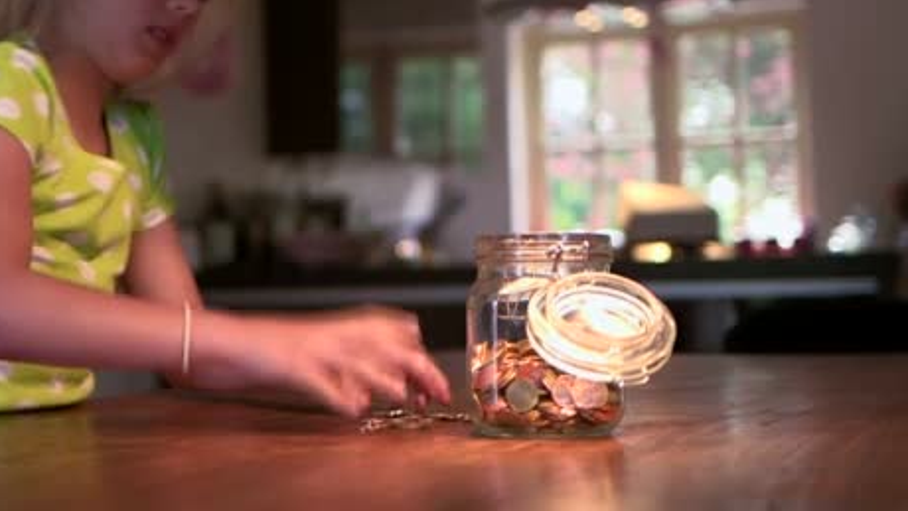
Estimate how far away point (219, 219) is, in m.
3.506
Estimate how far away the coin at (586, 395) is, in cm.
79.2
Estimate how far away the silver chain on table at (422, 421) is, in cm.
91.2
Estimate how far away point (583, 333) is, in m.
0.808
